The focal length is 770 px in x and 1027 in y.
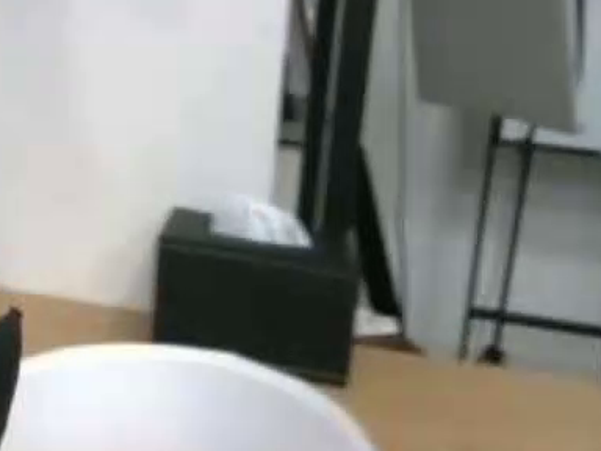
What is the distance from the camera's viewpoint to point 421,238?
3.120 meters

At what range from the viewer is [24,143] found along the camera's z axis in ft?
2.745

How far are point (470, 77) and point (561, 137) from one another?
100.1 cm

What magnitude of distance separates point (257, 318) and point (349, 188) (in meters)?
0.288

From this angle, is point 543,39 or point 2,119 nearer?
point 2,119

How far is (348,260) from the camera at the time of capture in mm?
781

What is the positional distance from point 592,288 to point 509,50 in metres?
1.537

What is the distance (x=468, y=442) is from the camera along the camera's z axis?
698 mm

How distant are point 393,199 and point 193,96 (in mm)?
2295

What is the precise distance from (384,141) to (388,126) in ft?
0.156

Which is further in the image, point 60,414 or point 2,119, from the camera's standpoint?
point 2,119

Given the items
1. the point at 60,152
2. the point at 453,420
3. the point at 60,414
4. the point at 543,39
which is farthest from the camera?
the point at 543,39

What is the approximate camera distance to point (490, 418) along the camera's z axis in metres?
0.750

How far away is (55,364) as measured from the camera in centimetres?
45.6

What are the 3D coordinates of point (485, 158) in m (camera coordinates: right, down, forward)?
(0.714, -0.186, 3.043)

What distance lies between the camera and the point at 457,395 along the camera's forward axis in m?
0.793

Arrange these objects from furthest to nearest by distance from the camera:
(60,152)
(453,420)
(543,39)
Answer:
(543,39)
(60,152)
(453,420)

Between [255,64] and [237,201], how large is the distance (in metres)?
0.115

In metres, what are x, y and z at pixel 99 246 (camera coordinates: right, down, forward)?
(-0.229, 0.018, 0.855)

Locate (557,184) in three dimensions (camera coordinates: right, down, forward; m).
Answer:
(1.014, -0.115, 3.109)

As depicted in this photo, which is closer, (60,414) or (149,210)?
(60,414)

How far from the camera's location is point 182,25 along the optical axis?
2.711 ft

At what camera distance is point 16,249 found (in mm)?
853
